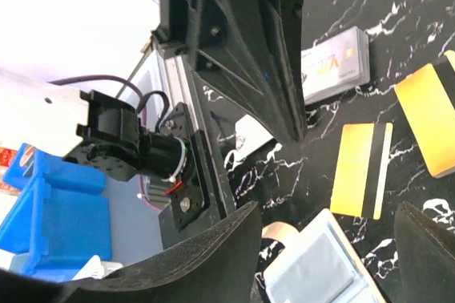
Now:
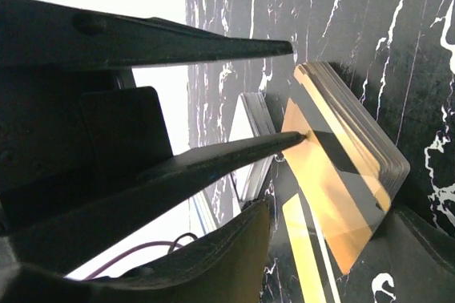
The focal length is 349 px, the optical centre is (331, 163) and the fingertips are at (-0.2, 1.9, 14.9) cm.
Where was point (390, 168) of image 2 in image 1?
out of view
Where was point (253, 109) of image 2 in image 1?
[361, 44]
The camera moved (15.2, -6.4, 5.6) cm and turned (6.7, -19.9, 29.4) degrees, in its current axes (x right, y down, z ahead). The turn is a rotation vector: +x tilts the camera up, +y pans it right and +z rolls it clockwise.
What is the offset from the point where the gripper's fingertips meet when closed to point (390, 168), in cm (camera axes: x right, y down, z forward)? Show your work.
In image 1: out of view, so can't triangulate
Depth by eye ≈ 13.6 cm
Right of the camera = (x − centre x) × depth ÷ focal length = (390 − 331) × 13.6 ÷ 349 = 2.3 cm
Down from the camera = (y − centre y) × depth ÷ focal length = (168 − 163) × 13.6 ÷ 349 = 0.2 cm
Offset = (right, down, depth) − fingertips = (2.3, 0.2, 13.6) − (-0.2, 1.9, 14.9) = (2.5, -1.7, -1.3) cm
Is that point where the fingertips would close? no
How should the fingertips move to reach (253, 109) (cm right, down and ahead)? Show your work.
In image 1: (361, 44)
Lens distortion: small
Corrected for the turn = (361, 44) rotated by (-6.7, 19.9, -29.4) degrees = (426, 50)
Shift in x = 426 − 253 = 173 px
Pixels from centre = 426 − 331 = 95 px
Depth = (focal length × move right − pixels from centre × move ahead) ÷ shift = (349 × 15.2 − 95 × 5.6) ÷ 173 = (5304.8 − 532) ÷ 173 = 4772.8 ÷ 173 = 27.6 cm
Right of the camera = (x − centre x) × depth ÷ focal length = (253 − 331) × 27.6 ÷ 349 = -6.2 cm
Down from the camera = (y − centre y) × depth ÷ focal length = (109 − 163) × 27.6 ÷ 349 = -4.3 cm
Offset = (right, down, depth) − fingertips = (-6.2, -4.3, 27.6) − (-0.2, 1.9, 14.9) = (-6.0, -6.2, 12.7) cm
Is that point where the fingertips would close? no
